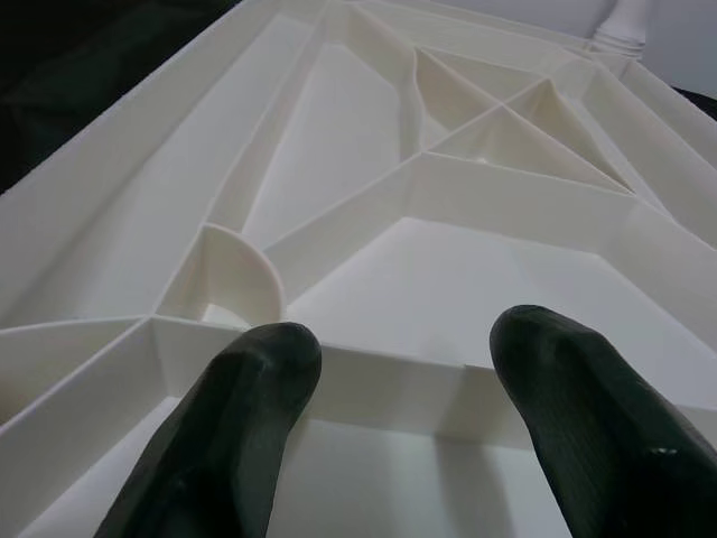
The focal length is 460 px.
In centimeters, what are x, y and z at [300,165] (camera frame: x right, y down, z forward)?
(-2.9, -4.5, 19.2)

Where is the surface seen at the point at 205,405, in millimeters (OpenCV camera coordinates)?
(-24, 19, 65)

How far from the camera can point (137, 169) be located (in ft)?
0.52

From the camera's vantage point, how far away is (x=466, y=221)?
0.19 m

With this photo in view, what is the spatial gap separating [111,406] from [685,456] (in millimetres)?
105

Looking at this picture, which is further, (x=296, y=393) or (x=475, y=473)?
(x=475, y=473)

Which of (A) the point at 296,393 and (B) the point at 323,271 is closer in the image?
(A) the point at 296,393

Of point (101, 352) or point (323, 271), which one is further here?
point (323, 271)

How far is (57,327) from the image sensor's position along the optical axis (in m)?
0.09

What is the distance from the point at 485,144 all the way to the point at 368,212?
0.304 ft

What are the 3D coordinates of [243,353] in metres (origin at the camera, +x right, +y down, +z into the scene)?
(-0.021, 0.014, 0.076)

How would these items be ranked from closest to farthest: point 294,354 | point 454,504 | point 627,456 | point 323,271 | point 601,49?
1. point 627,456
2. point 294,354
3. point 454,504
4. point 323,271
5. point 601,49

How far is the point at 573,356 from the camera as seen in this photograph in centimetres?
7.4

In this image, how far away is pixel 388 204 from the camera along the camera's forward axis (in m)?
0.17

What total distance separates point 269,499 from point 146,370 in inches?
1.88

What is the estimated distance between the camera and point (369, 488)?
4.43 inches

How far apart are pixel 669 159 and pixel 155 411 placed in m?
0.26

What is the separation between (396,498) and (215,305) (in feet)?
0.23

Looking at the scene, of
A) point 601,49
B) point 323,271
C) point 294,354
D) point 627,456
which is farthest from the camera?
point 601,49

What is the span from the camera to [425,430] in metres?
0.12

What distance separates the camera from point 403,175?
0.574 feet

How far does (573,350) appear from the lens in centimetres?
7.4
